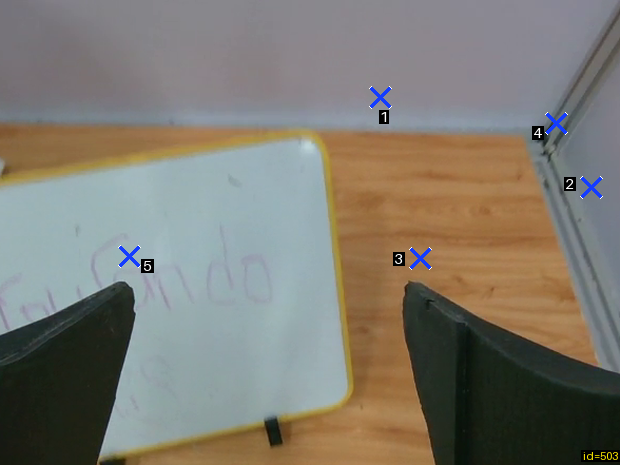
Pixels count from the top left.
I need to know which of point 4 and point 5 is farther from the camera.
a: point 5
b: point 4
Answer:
b
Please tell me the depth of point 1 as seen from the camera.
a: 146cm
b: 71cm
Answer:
b
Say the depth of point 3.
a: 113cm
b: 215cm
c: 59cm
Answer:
c
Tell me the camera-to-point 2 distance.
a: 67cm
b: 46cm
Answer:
a
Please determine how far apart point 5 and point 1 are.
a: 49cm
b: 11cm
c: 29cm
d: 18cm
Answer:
a
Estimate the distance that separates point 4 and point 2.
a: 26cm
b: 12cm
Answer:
b
